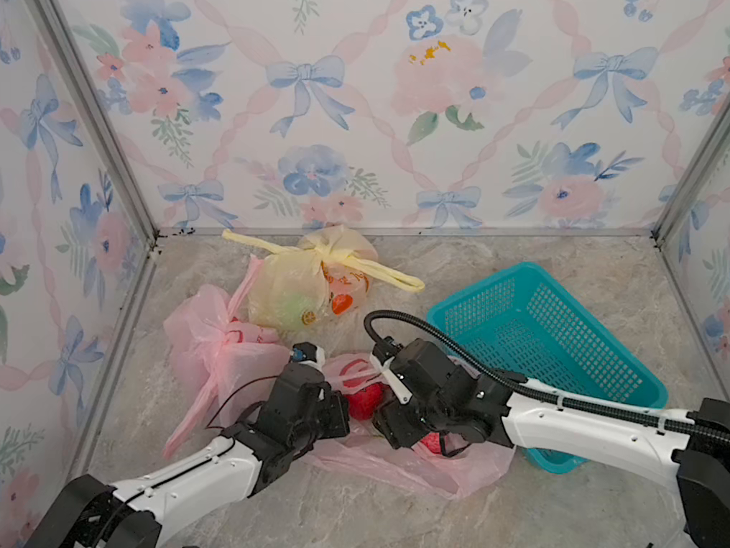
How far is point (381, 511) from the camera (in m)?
0.851
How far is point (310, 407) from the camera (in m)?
0.712
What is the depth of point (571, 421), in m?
0.542
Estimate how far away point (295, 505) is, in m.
0.857
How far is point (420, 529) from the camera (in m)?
0.835
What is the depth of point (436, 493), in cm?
87.1
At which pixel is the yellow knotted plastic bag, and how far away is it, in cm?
(327, 275), 104.4 cm
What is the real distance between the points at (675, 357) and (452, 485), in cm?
55.3
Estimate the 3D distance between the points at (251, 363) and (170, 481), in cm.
35.2
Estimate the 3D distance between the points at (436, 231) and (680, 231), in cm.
55.4
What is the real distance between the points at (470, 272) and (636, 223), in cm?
44.0
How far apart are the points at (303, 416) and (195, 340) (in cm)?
26.7
